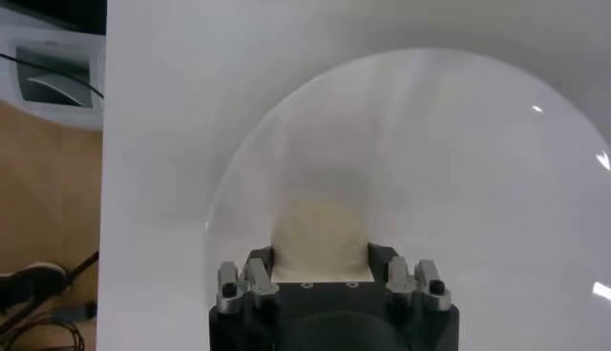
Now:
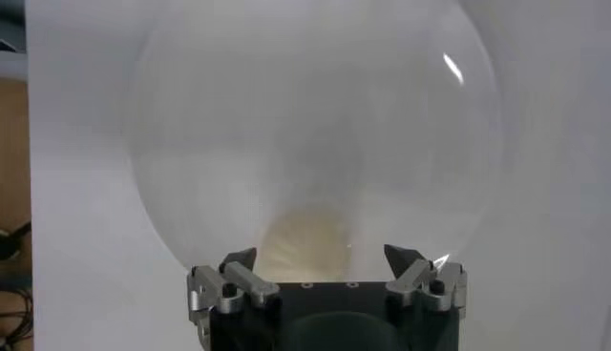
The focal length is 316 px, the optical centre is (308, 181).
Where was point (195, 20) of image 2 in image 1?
[278, 139]
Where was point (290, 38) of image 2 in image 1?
[380, 152]
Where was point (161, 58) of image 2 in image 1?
[240, 180]
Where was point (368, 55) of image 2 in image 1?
[468, 167]
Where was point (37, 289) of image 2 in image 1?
out of view
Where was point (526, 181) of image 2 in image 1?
out of view
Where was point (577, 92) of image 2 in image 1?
out of view
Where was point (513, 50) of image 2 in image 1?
out of view
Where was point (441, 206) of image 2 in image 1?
[554, 339]
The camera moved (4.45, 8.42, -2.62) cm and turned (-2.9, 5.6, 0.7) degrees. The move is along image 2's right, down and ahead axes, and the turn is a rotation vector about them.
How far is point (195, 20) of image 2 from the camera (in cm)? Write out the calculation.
Match in image 1: (278, 139)
Lens distortion: small
Without the rotation = (278, 139) rotated by (2.9, -5.6, -0.7) degrees = (245, 122)
Shift in y = 122 − 20 = 102 px
Pixels from centre = 122 − 181 = -59 px
Depth = (focal length × move down − pixels from centre × move ahead) ÷ shift = (316 × 8.42 − (-59) × (-2.62)) ÷ 102 = (2660.72 − 154.58) ÷ 102 = 2506.14 ÷ 102 = 24.6 cm
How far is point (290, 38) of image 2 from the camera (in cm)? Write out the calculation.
Match in image 1: (380, 152)
Lens distortion: small
Without the rotation = (380, 152) rotated by (2.9, -5.6, -0.7) degrees = (348, 136)
Shift in y = 136 − 38 = 98 px
Pixels from centre = 136 − 181 = -45 px
Depth = (focal length × move down − pixels from centre × move ahead) ÷ shift = (316 × 8.42 − (-45) × (-2.62)) ÷ 98 = (2660.72 − 117.9) ÷ 98 = 2542.82 ÷ 98 = 25.9 cm
